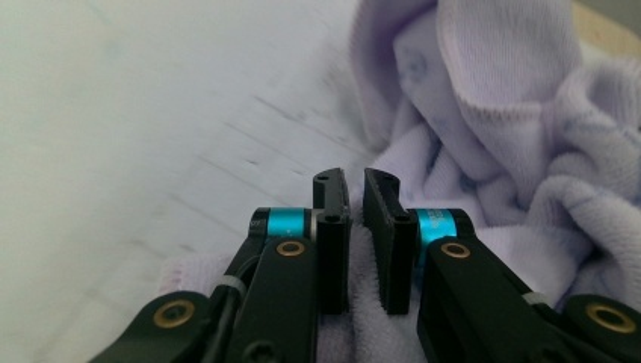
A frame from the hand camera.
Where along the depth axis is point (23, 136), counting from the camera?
12.3 cm
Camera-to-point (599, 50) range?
26.5 cm
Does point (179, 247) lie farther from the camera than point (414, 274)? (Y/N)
Y
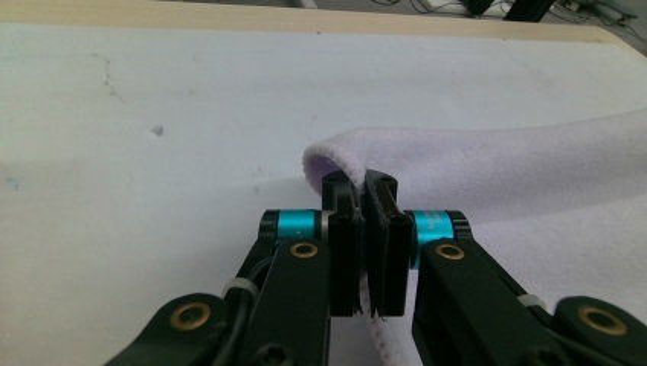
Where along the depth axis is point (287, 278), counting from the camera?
6.1 cm
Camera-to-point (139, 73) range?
18.6 cm
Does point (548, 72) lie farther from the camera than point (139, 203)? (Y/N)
Y
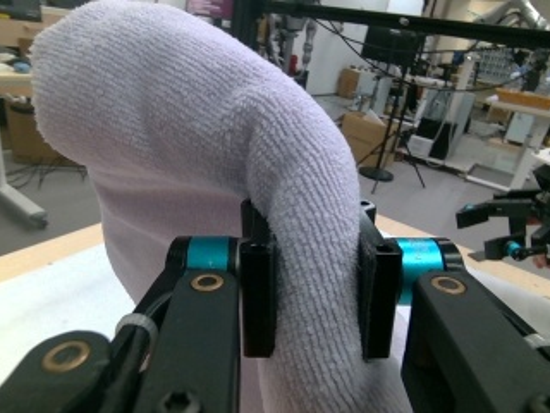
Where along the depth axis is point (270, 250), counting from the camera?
7.7 cm
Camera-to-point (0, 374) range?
27.3 cm
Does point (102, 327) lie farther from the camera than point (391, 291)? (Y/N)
Y
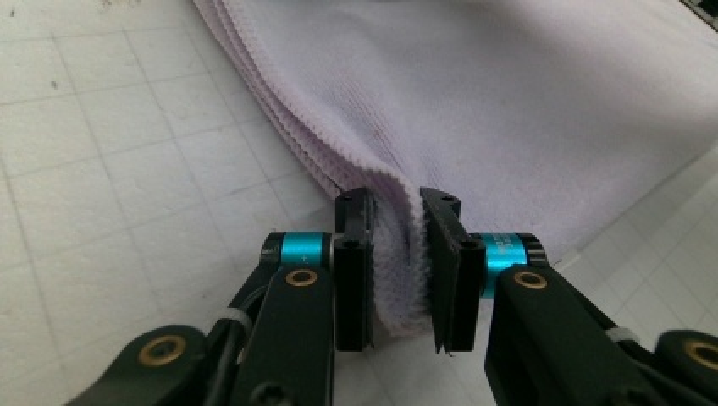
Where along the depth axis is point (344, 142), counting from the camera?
9.9 cm
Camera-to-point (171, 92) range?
11.9 cm
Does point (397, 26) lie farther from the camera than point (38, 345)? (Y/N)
Y
